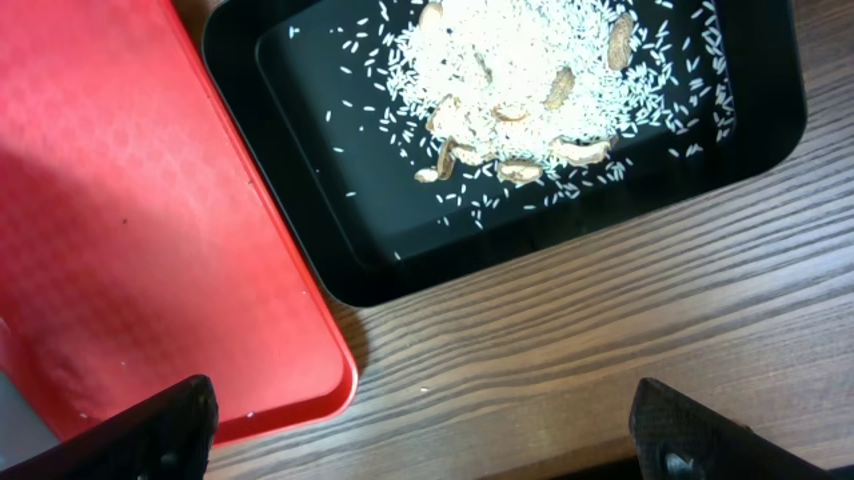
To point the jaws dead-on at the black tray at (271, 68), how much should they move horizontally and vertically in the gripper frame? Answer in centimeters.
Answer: 9.4 left; 5.7 up
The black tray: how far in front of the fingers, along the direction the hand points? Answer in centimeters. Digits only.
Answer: 21.1
